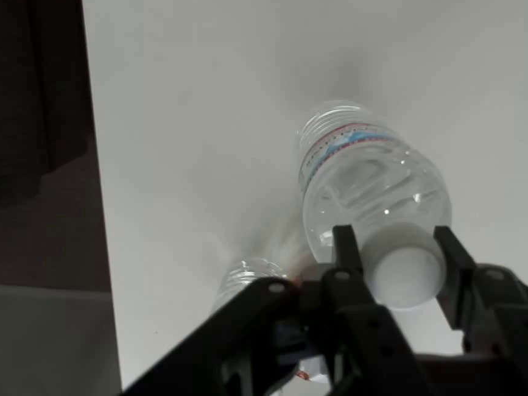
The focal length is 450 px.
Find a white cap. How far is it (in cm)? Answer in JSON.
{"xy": [402, 258], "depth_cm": 14.2}
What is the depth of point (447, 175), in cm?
36.8
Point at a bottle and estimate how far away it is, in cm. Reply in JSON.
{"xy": [370, 182], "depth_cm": 17.7}
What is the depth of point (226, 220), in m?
0.386
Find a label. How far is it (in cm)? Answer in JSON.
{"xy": [351, 134], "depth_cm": 19.8}
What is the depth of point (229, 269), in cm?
40.4
